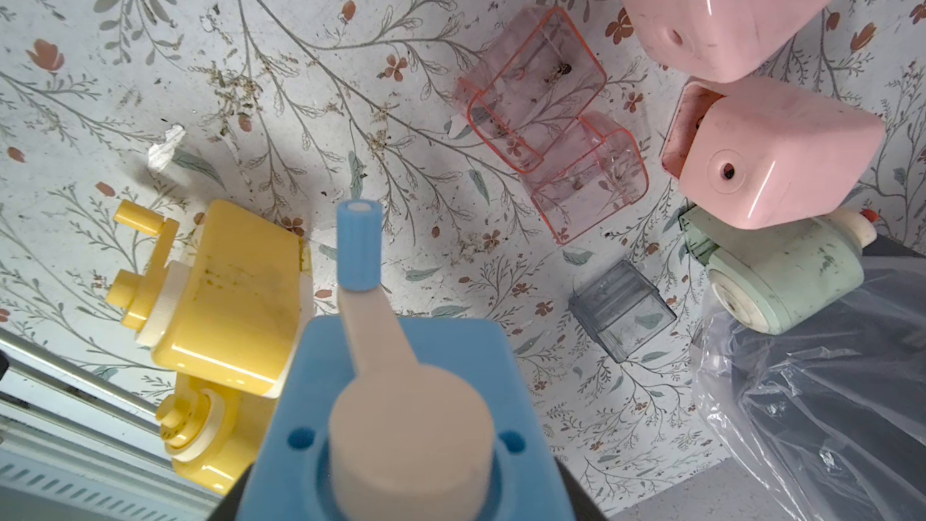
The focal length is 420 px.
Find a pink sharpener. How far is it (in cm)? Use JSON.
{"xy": [770, 149], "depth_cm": 19.9}
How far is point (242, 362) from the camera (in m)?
0.18
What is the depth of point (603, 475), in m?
0.58
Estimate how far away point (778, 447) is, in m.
0.33
